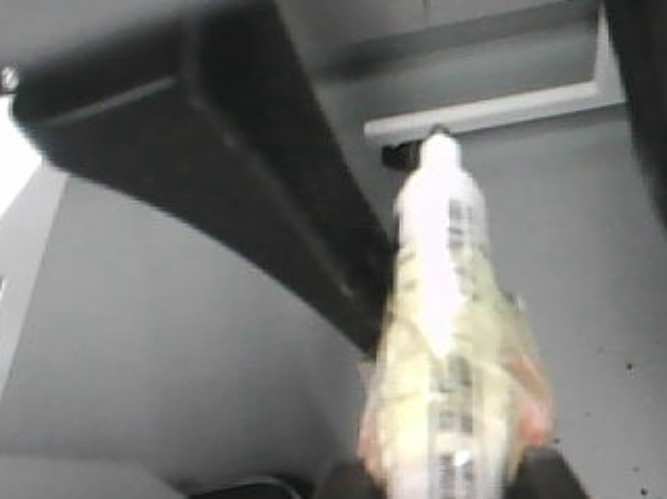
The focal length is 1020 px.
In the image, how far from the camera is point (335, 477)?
109 mm

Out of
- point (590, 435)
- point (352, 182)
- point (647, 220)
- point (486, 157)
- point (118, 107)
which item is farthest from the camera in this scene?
point (486, 157)

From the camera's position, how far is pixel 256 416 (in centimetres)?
112.1

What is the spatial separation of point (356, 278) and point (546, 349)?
0.983 metres

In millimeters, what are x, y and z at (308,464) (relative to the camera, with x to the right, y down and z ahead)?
(-26, 227, 1086)

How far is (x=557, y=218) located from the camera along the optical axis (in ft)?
3.785

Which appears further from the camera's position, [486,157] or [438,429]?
[486,157]

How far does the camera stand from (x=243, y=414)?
112.5cm

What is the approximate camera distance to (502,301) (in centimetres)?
14.2

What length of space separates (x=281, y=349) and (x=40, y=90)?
41.32 inches

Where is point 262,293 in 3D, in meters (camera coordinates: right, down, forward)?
(-0.080, 0.050, 1.185)

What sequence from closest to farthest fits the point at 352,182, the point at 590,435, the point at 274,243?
the point at 274,243, the point at 352,182, the point at 590,435

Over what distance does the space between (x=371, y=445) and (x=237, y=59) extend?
49 mm

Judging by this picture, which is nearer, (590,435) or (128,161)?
(128,161)

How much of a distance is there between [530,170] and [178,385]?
0.468 m

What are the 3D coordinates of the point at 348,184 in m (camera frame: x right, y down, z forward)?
(0.002, -0.010, 0.158)

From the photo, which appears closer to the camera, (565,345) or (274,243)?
(274,243)

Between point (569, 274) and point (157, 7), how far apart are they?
1078 mm

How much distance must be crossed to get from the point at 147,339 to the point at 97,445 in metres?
0.127

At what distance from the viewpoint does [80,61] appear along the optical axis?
107 millimetres

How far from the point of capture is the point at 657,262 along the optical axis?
3.633 ft

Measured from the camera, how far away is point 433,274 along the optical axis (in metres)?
0.139

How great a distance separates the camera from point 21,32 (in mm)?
84
